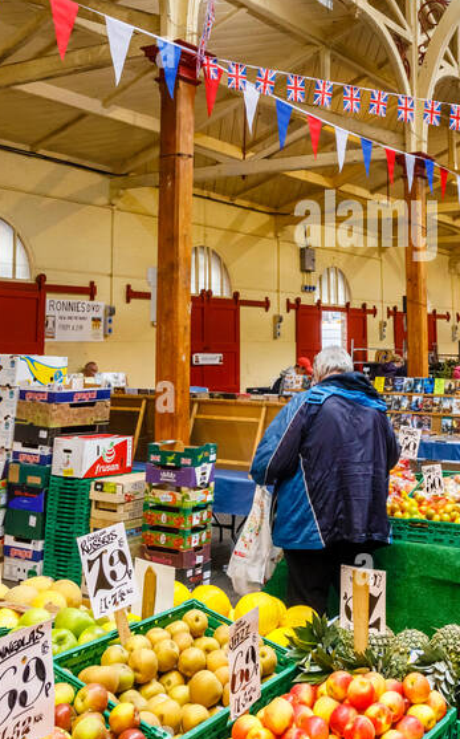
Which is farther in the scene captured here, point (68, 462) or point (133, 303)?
point (133, 303)

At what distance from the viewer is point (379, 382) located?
34.5ft

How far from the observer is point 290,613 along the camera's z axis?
12.5 feet

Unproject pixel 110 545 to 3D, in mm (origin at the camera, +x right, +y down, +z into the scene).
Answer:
(-349, 533, 2674)

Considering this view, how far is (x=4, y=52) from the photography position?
8755mm

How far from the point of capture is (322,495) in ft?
12.2

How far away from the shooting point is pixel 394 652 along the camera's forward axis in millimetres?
2661

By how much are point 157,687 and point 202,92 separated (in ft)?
36.7

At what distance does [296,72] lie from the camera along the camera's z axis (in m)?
12.3

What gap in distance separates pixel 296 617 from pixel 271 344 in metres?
13.6

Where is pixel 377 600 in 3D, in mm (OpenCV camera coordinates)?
(562, 847, 3049)

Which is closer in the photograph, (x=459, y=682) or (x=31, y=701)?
(x=31, y=701)

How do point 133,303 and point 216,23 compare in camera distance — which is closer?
point 216,23

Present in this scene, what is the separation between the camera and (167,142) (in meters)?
7.12

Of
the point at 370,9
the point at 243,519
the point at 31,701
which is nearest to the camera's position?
the point at 31,701

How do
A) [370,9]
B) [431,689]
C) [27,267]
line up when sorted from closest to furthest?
[431,689]
[370,9]
[27,267]

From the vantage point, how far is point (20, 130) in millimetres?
12097

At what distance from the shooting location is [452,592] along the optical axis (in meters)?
4.11

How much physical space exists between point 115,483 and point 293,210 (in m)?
11.8

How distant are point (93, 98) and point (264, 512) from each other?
8127mm

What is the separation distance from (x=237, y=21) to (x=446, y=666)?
9.99 m

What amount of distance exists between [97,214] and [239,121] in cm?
283

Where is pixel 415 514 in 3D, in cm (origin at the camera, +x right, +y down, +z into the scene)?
(109, 83, 467)
